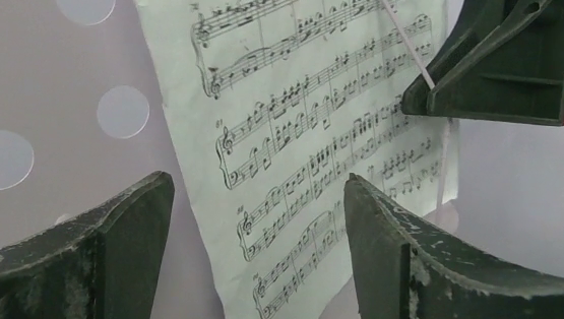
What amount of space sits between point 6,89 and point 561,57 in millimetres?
262

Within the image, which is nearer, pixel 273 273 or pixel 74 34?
pixel 74 34

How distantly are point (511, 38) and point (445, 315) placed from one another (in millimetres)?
217

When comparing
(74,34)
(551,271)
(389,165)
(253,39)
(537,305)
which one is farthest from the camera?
(551,271)

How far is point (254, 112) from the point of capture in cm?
20.1

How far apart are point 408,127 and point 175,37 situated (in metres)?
0.178

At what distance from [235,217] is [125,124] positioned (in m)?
0.069

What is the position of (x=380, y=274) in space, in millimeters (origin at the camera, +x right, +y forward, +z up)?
(22, 102, -26)

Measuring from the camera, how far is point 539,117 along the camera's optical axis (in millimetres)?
247

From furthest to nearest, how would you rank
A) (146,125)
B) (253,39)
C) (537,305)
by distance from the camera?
(253,39) → (146,125) → (537,305)

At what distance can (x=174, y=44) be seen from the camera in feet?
0.549

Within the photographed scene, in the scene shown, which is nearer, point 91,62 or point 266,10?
point 91,62

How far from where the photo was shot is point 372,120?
0.266 metres

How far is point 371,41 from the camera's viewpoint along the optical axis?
248mm

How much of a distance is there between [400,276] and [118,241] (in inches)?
2.42

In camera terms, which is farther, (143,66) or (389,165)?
(389,165)

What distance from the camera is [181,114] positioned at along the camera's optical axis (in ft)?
0.576

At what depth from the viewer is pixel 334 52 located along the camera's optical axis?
0.232 m

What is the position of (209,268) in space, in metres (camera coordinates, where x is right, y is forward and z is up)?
(-0.033, 0.203, -0.049)

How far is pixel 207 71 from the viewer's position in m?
0.179

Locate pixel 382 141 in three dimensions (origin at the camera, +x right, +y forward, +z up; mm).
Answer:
(63, 277, 12)

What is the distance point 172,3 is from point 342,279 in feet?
0.619

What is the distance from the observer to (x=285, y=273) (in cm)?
23.5
